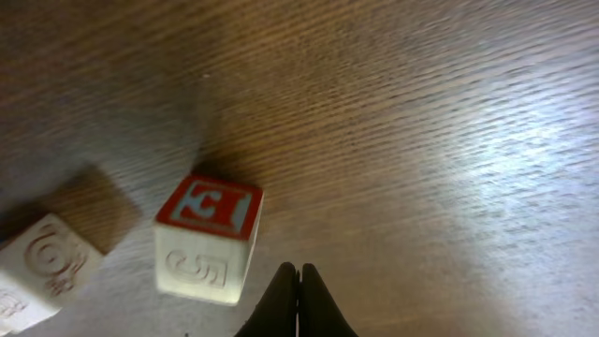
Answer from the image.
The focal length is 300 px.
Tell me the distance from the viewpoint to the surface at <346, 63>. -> 9.7 centimetres from the camera.
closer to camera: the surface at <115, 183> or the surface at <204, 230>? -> The surface at <204, 230> sits closer.
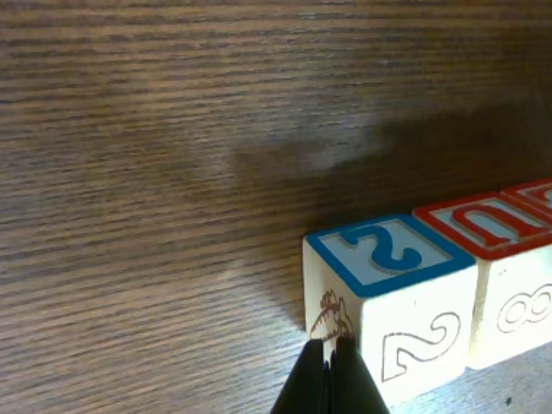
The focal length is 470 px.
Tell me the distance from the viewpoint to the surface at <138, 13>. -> 8.6 centimetres from the camera.
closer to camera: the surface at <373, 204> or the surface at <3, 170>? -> The surface at <3, 170> sits closer.
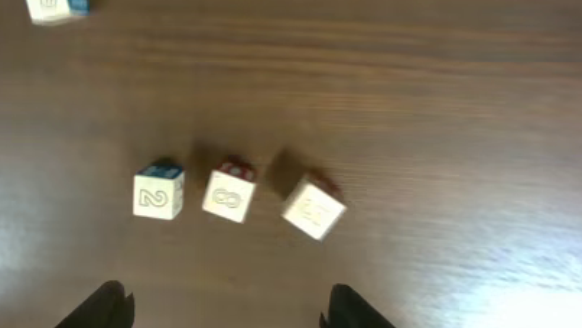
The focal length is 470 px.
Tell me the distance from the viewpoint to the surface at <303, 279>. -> 36.8 centimetres from the camera.
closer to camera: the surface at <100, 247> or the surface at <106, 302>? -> The surface at <106, 302> sits closer.
